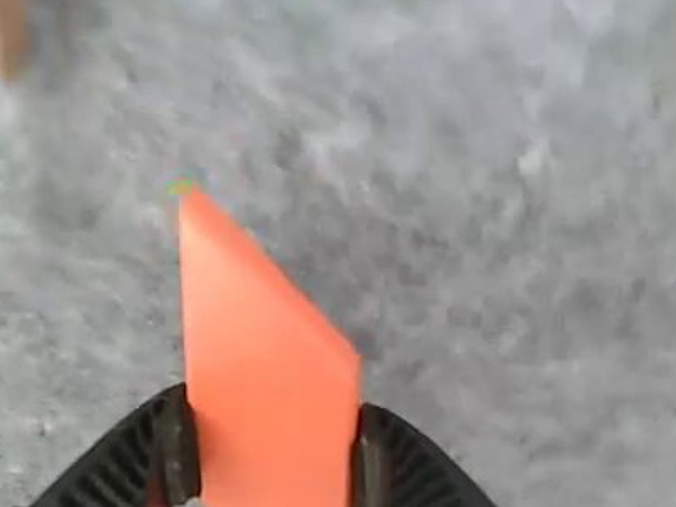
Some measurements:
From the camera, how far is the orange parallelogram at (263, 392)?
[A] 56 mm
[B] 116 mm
B
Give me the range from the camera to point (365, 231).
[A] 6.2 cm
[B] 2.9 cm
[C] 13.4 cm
C
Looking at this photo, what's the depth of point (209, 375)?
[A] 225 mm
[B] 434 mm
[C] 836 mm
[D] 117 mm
D
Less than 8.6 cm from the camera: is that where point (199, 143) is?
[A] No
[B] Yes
A
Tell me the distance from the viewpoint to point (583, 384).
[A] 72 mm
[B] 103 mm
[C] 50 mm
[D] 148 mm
D
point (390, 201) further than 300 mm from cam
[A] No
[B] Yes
A
